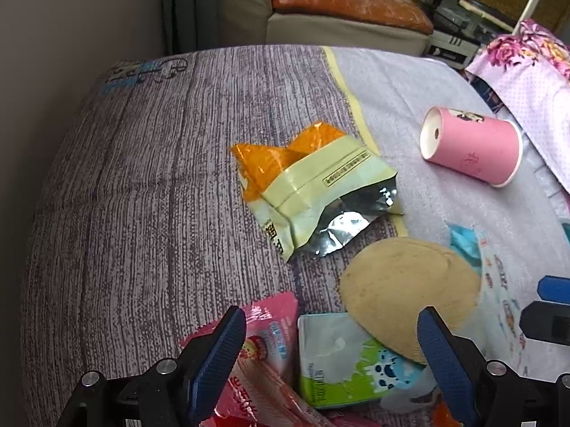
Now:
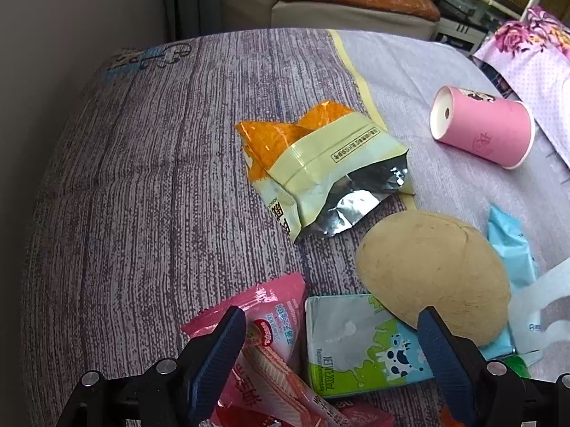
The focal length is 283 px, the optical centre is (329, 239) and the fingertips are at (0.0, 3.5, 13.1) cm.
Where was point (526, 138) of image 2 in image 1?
[514, 157]
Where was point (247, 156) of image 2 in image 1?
[242, 177]
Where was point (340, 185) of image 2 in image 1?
[331, 207]
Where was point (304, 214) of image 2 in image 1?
[296, 236]
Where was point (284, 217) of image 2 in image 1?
[278, 238]
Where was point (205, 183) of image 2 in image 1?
[201, 202]
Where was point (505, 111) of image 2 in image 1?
[492, 131]
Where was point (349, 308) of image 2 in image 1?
[339, 325]
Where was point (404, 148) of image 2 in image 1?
[393, 171]
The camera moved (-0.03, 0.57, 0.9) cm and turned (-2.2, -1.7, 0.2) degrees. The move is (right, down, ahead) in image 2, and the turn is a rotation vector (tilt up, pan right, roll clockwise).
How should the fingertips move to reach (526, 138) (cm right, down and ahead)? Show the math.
In image 1: (514, 157)
Lens distortion: too large to triangulate
Depth ~ 19.8 cm
Right of the camera ~ 17.9 cm
Down from the camera ~ -9.2 cm
Offset = (right, down, depth) - fingertips = (17.9, -9.2, 19.8) - (0.0, 3.5, 13.1) = (17.9, -12.7, 6.7) cm
If I closed now, would that point be between the fingertips? no
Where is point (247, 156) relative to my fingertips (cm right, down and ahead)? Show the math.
In image 1: (242, 177)
Lens distortion: too large to triangulate
Depth ~ 17.8 cm
Right of the camera ~ -5.5 cm
Down from the camera ~ -5.6 cm
Offset = (right, down, depth) - fingertips = (-5.5, -5.6, 17.8) - (0.0, 3.5, 13.1) = (-5.5, -9.1, 4.7) cm
If I closed now, would that point be between the fingertips? no
